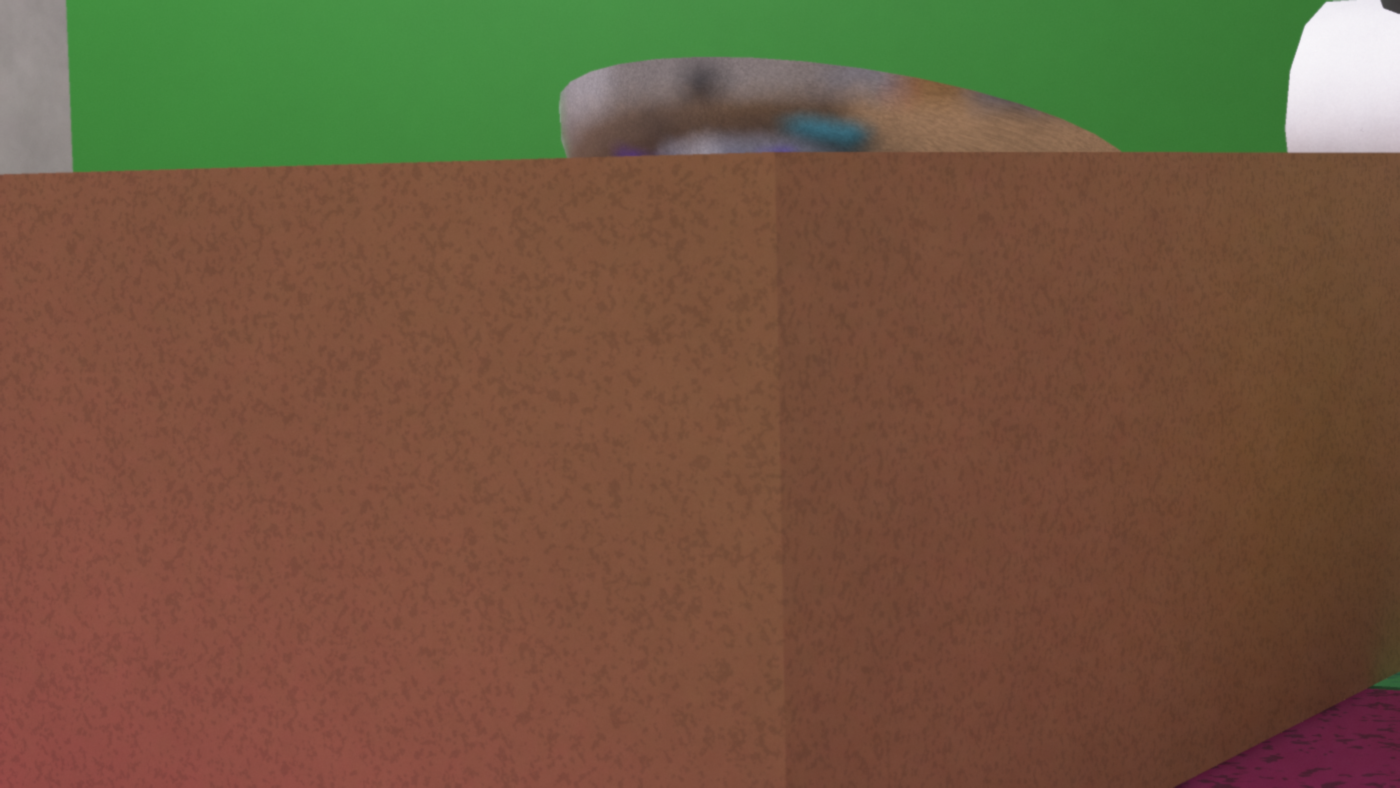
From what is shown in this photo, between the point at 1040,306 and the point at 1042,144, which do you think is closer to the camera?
the point at 1040,306

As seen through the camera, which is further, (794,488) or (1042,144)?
(1042,144)

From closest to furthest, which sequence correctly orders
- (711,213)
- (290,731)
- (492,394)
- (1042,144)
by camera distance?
(711,213), (492,394), (290,731), (1042,144)

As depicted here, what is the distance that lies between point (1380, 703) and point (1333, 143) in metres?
0.255

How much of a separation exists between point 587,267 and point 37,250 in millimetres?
120

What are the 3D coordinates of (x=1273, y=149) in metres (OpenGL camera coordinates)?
(0.287, 0.122, -1.266)

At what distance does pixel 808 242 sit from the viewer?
36.5 cm

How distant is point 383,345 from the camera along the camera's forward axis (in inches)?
15.75

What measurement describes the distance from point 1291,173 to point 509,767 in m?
0.224

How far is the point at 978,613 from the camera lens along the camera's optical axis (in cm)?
41.2

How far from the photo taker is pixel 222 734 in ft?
1.401

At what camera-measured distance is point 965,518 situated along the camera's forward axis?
407 millimetres

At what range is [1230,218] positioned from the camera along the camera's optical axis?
49.5 cm

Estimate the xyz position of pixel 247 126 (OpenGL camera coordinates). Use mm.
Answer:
(-243, 143, -1356)

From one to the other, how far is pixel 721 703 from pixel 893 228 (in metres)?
0.077

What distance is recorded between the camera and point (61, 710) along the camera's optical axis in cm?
44.9

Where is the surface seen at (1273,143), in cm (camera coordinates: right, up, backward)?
(28.7, 12.5, -126.6)

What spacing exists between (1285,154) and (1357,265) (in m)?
0.049

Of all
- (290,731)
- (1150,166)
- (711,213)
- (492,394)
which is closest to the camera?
(711,213)

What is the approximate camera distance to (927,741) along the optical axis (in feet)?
1.308

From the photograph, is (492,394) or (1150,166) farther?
(1150,166)

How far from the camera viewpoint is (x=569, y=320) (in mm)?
379

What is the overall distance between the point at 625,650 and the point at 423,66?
99.1 centimetres
